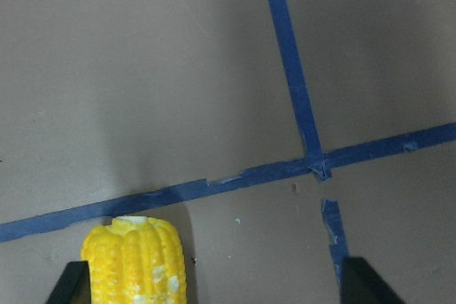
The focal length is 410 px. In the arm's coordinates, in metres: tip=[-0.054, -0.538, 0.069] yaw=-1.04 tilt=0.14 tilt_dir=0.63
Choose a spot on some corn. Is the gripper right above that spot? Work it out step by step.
Corn: at (134, 255)
Going straight down, the gripper lands at: (204, 227)
Error right in the image ~ -0.034 m
Error up in the image ~ -0.003 m
Image right, in the arm's axes = (cos(yaw), sin(yaw)) = (cos(-1.04), sin(-1.04)) = (0.506, -0.862)
Image up, in the arm's axes = (-sin(yaw), cos(yaw)) = (0.862, 0.506)
Move = error right * image right + error up * image up = -0.034 * (0.506, -0.862) + (-0.003) * (0.862, 0.506) = (-0.020, 0.028) m
New position = tip + move = (-0.054, -0.538) + (-0.020, 0.028) = (-0.074, -0.510) m
Length of the move = sqrt((-0.020)**2 + 0.028**2) = 0.034 m
Lined up (within 0.02 m)? 0.034 >= 0.02, so no
